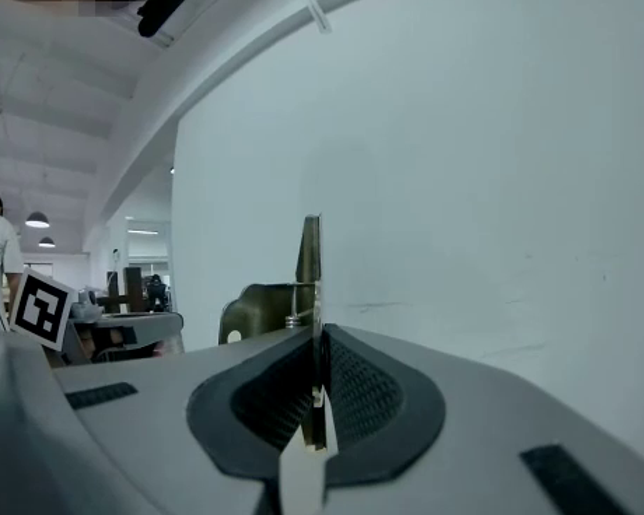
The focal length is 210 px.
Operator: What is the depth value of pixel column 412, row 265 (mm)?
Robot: 463 millimetres
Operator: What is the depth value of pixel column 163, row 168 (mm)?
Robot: 2943 millimetres
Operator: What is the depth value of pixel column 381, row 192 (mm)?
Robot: 485 millimetres
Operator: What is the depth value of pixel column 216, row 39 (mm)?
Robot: 807 millimetres
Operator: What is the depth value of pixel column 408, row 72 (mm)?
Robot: 416 millimetres
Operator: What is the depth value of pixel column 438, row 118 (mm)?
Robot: 401 millimetres
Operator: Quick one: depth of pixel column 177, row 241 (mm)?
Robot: 964 millimetres
